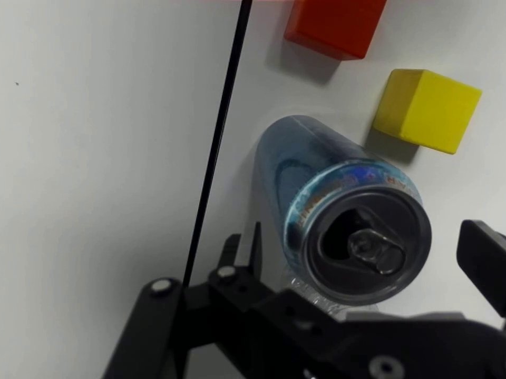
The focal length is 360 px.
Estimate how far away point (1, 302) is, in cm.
30.3
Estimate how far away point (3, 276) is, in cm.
29.6
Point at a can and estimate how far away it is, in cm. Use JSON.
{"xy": [351, 220], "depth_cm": 14.6}
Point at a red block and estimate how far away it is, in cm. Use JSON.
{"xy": [332, 25], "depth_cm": 22.8}
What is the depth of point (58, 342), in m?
0.32
